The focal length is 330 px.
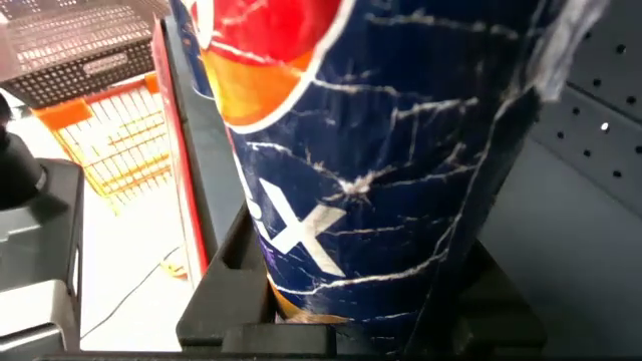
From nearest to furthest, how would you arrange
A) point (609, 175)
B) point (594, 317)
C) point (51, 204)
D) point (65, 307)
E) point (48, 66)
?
point (594, 317) → point (609, 175) → point (65, 307) → point (51, 204) → point (48, 66)

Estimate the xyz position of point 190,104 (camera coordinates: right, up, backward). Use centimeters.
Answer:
(-13.8, 7.9, -34.6)

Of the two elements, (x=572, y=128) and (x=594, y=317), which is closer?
(x=594, y=317)

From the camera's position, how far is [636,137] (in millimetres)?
228

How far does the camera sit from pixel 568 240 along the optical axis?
0.765ft

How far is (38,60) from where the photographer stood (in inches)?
21.60

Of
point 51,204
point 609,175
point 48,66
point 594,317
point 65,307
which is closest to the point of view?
point 594,317

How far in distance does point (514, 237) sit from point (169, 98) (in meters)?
0.357

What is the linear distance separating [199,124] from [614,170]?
1.169 feet

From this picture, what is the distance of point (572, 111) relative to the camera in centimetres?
26.4

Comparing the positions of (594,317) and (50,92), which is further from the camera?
(50,92)

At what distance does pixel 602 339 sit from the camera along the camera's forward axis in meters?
0.191

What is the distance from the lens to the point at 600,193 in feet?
0.848

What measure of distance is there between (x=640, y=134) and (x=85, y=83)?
29.46 inches

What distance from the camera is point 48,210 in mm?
400

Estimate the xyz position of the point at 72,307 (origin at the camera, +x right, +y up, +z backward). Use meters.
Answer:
(-0.259, -0.134, -0.339)

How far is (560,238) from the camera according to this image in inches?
9.26

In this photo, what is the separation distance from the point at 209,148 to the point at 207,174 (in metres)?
0.034

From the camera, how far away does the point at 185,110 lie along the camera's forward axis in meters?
0.341

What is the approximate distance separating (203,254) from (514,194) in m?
0.245

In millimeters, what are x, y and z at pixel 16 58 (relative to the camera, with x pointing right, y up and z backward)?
(-517, 206, -554)

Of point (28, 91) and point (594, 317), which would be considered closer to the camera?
point (594, 317)

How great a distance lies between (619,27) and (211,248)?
12.58 inches
